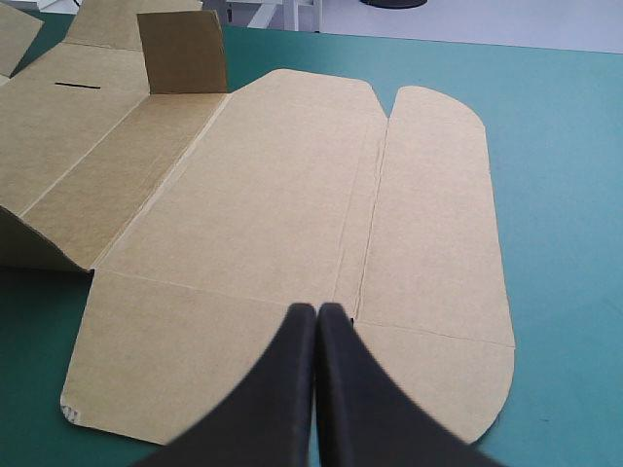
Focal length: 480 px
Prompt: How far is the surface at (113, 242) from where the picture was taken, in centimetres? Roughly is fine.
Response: 37

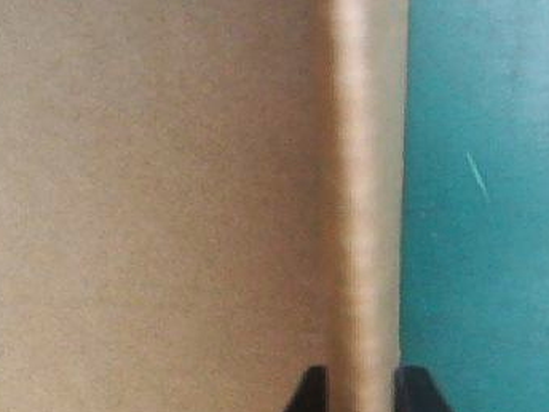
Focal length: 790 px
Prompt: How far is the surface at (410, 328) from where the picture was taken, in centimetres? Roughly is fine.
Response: 18

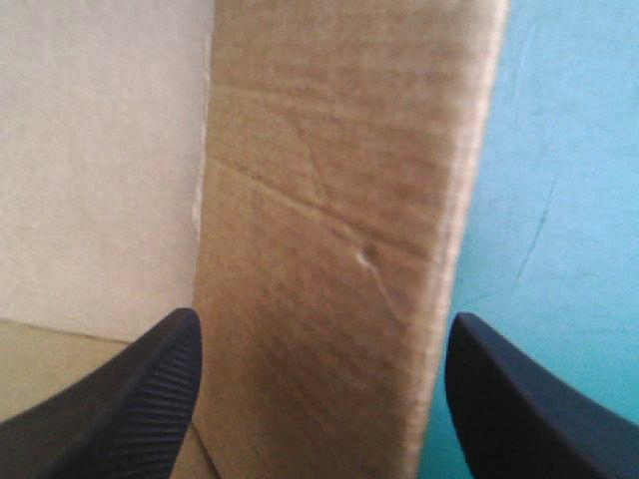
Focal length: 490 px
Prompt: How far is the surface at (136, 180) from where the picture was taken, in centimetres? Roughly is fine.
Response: 19

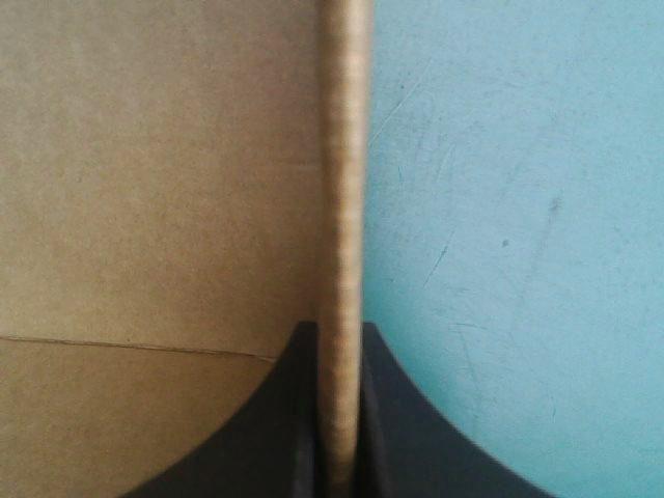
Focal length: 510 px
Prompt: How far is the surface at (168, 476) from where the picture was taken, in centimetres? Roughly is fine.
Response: 6

